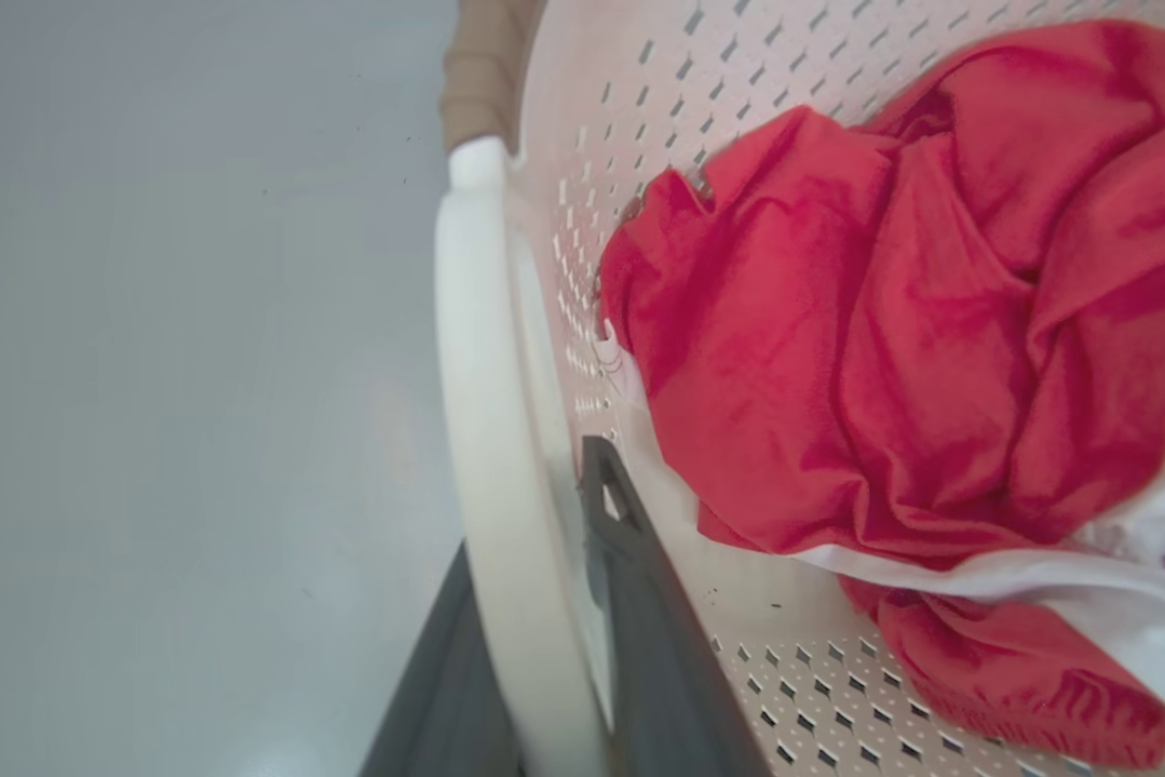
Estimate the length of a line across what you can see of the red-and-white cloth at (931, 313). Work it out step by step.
True size ~ 19.6 cm
Edges: (931, 71), (931, 705)
Apparent size = 705 - 71 = 634 px
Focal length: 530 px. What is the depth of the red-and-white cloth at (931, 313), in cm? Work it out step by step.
Distance = focal length * true size / apparent size = 530 * 19.6 / 634 = 16.4 cm
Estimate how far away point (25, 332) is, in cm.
26.2
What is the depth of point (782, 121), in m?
0.17
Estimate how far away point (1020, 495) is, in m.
0.15
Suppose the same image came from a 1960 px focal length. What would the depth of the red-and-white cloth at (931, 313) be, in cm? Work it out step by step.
Distance = focal length * true size / apparent size = 1960 * 19.6 / 634 = 60.6 cm
